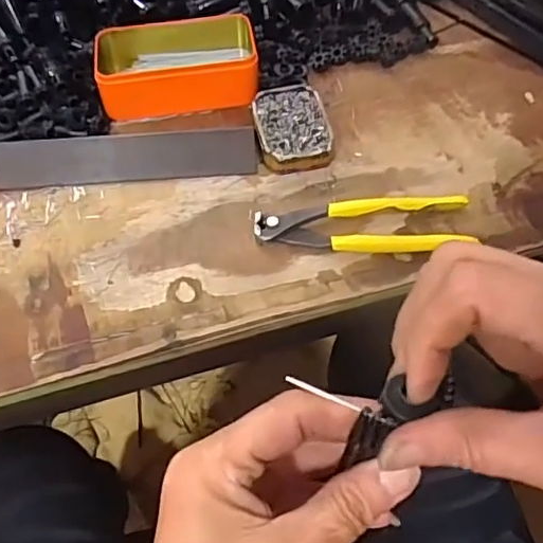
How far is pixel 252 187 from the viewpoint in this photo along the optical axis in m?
0.508

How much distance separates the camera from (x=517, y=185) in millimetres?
495

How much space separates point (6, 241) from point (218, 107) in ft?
0.715

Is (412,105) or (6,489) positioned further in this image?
(412,105)

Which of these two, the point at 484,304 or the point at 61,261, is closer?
the point at 484,304

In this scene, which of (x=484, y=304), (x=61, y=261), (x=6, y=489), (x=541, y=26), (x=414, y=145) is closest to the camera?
(x=484, y=304)

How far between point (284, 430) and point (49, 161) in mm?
372

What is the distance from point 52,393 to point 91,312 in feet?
0.205

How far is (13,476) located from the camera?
42.6cm

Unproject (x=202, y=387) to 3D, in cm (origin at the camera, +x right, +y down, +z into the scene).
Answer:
(-13.1, 22.1, 116.7)

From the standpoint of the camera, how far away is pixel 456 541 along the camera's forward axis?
16.74 inches

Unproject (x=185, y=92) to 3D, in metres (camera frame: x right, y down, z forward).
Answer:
(-0.077, -0.161, 0.549)

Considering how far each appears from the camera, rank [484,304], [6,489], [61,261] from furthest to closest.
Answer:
[61,261] → [6,489] → [484,304]

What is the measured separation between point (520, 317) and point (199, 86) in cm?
42.4

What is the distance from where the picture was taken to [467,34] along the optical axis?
0.605m

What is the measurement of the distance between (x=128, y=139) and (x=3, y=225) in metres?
0.122

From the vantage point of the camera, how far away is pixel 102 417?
3.698 ft

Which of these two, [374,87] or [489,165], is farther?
[374,87]

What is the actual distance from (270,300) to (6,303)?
19.3 cm

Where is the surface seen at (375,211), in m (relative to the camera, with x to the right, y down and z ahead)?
(0.081, -0.047, 0.480)

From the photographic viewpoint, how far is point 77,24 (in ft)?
1.921

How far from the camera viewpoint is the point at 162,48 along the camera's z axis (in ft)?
1.902

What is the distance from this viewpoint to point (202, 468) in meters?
0.219
